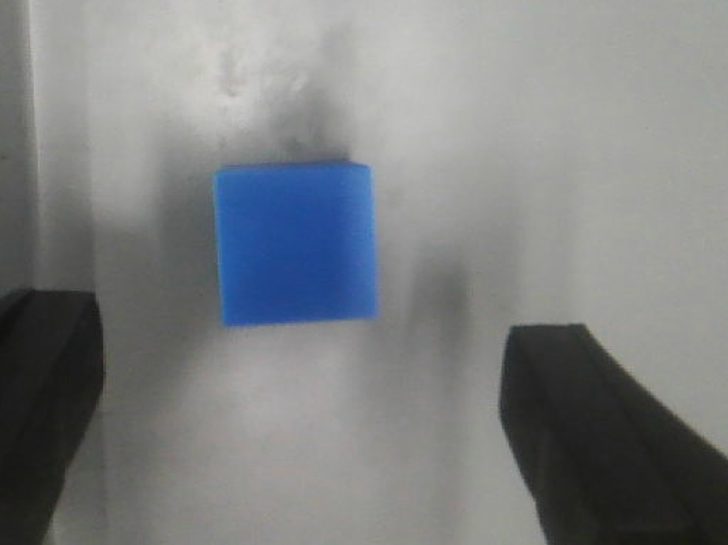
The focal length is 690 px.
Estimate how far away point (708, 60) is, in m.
0.202
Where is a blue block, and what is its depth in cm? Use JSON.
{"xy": [297, 220], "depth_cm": 15.4}
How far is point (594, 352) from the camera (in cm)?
10.5
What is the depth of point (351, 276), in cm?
15.5
